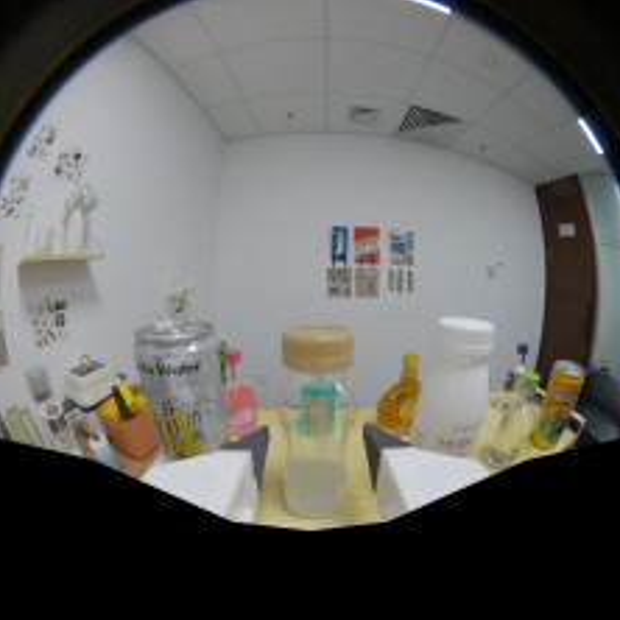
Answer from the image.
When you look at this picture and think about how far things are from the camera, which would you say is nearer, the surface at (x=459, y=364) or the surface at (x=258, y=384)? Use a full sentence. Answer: Of the surface at (x=258, y=384) and the surface at (x=459, y=364), the one nearer the lens is the surface at (x=459, y=364).
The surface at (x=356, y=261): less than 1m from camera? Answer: No
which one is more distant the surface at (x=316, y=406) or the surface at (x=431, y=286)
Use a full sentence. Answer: Ranking the surface at (x=316, y=406) and the surface at (x=431, y=286) by depth, the farther comes out as the surface at (x=431, y=286).
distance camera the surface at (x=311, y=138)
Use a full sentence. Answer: In this image, the depth of the surface at (x=311, y=138) is roughly 1.76m.
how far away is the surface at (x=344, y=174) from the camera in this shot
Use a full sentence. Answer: Looking through the camera, the surface at (x=344, y=174) is about 1.79m away.
